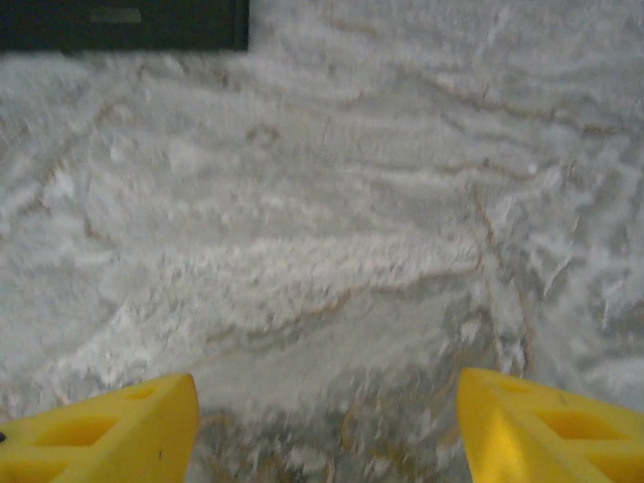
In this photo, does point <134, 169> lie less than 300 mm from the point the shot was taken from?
yes
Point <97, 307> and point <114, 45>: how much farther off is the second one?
53 mm
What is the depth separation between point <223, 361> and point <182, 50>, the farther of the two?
64 mm
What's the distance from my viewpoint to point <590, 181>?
179 mm
